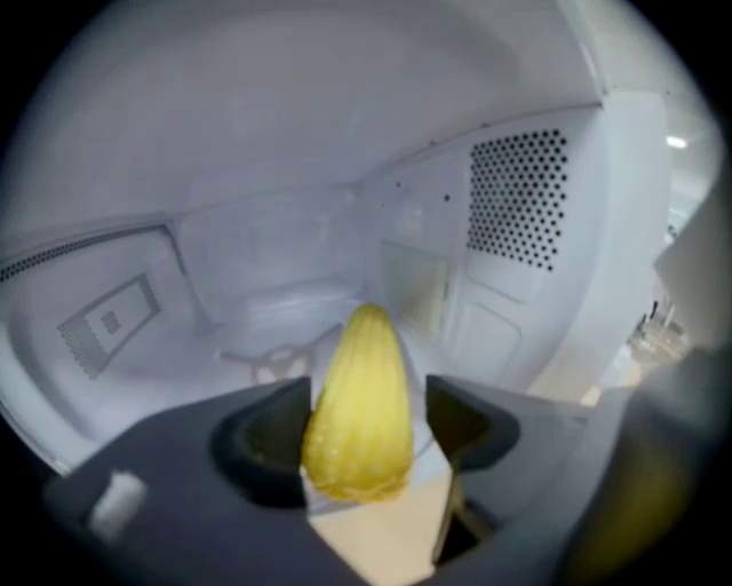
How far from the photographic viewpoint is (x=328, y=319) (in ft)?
0.747

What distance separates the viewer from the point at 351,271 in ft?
0.888

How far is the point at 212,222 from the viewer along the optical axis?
17.6 cm

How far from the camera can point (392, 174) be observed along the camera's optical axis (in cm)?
13.8

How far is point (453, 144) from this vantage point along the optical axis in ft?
0.242

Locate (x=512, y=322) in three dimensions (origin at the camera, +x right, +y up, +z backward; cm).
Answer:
(7.2, -1.4, -7.0)

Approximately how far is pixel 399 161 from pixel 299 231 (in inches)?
6.43

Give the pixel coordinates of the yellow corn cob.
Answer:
[360, 401]

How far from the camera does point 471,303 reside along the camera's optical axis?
0.095m

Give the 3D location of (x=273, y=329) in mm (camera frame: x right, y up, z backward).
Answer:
(-125, -48, -212)

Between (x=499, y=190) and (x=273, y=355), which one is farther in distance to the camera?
(x=273, y=355)

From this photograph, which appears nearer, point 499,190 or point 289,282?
point 499,190

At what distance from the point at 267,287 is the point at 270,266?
3.5 centimetres

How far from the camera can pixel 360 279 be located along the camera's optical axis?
0.900ft

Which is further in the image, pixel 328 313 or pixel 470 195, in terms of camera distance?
pixel 328 313

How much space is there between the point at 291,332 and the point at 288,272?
9.3 cm

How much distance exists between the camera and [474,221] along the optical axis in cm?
8.0

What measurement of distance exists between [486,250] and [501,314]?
0.112ft
